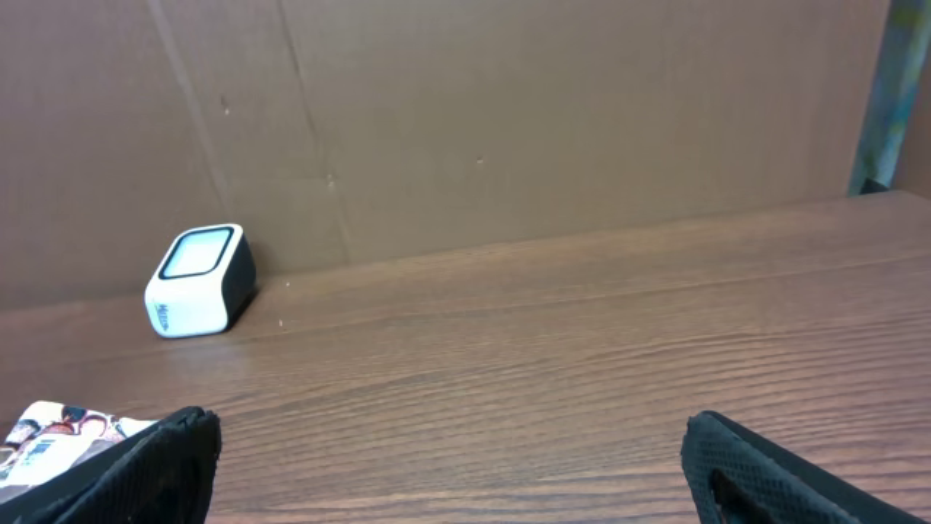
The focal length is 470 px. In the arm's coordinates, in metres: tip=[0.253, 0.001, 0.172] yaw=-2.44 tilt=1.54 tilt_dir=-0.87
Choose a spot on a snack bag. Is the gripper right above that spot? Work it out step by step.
Snack bag: pixel (58, 438)
Spot straight below the gripper: below the image
Offset right in the image ~ -0.315 m
Offset up in the image ~ 0.174 m
Image right, in the arm's axes = (cos(yaw), sin(yaw)) = (cos(-2.44), sin(-2.44)) = (-0.764, -0.645)
Image up, in the arm's axes = (-sin(yaw), cos(yaw)) = (0.645, -0.764)
Move = offset right * image right + offset up * image up = -0.315 * (-0.764, -0.645) + 0.174 * (0.645, -0.764) = (0.353, 0.070) m
Target = tip + move = (0.253, 0.001) + (0.353, 0.070) = (0.606, 0.071) m
Length of the move = sqrt(0.353**2 + 0.070**2) = 0.360 m
Lined up (within 0.02 m)? 0.360 >= 0.02, so no
